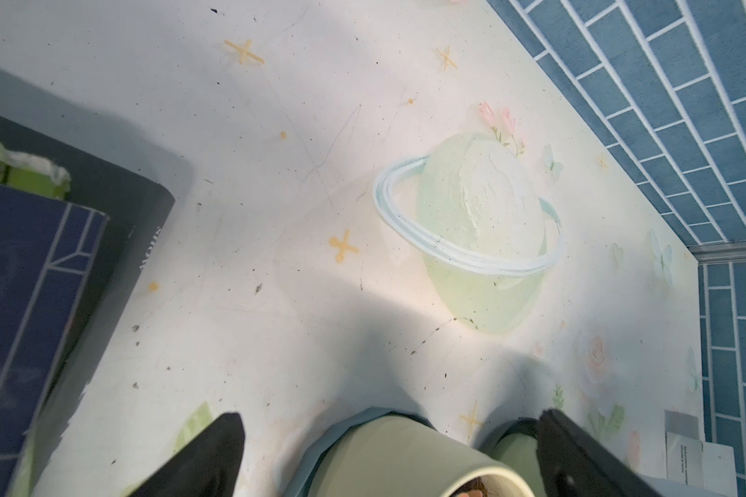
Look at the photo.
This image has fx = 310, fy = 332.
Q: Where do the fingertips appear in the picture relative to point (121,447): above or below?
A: above
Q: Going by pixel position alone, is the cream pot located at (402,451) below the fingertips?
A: yes
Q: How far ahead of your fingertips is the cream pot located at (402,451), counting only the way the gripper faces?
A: 3.5 cm
